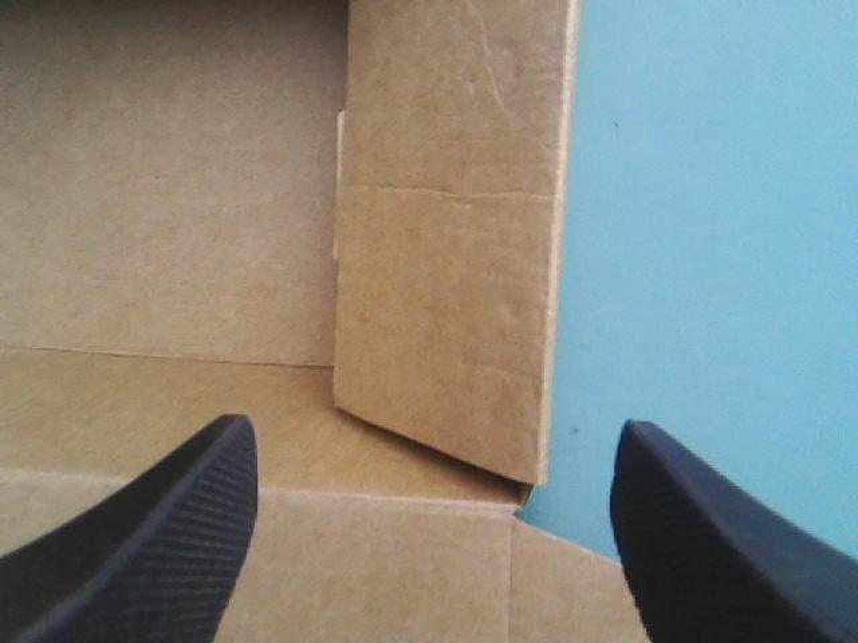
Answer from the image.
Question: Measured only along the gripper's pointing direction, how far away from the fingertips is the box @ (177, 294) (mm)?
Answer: 218

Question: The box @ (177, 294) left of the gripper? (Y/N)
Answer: Y

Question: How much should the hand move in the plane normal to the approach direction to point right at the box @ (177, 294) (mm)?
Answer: left by 132 and down by 50

